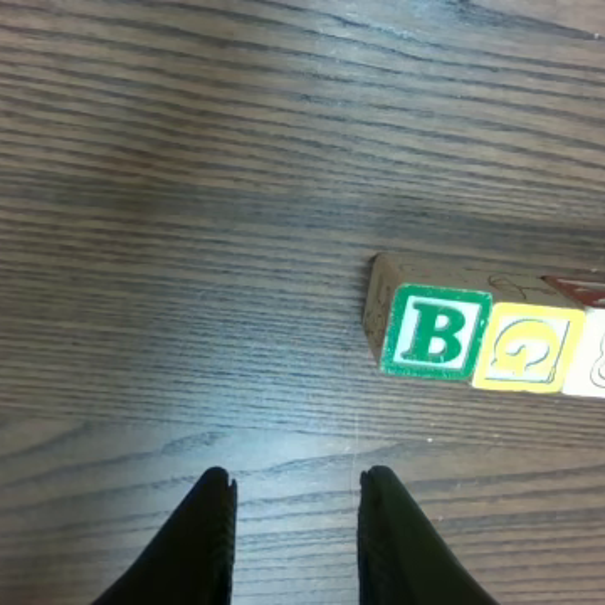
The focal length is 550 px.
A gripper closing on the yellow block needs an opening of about 3 cm.
